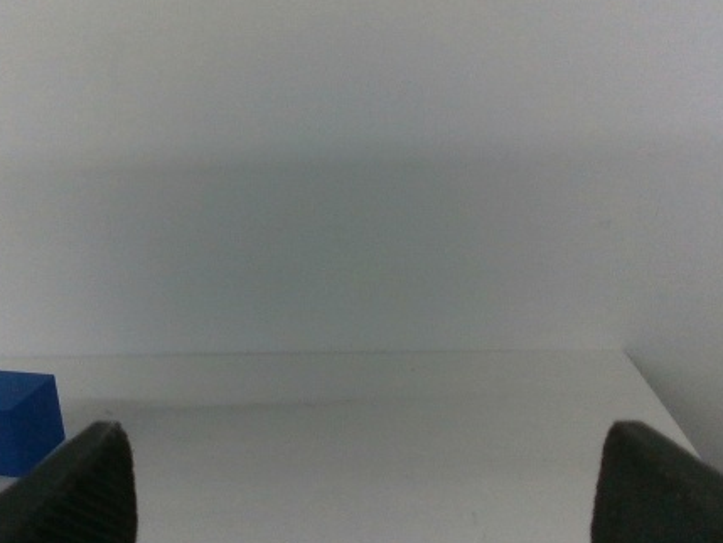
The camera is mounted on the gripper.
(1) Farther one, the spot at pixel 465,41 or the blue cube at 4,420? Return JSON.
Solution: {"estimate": "spot at pixel 465,41"}
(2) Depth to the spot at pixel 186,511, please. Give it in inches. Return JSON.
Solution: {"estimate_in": 17.8}
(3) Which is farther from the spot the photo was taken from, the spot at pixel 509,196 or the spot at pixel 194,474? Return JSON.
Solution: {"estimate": "spot at pixel 509,196"}
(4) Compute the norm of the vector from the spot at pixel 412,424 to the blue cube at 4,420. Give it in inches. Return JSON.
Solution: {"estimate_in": 10.8}
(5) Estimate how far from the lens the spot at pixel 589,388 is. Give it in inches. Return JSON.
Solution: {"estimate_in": 23.9}
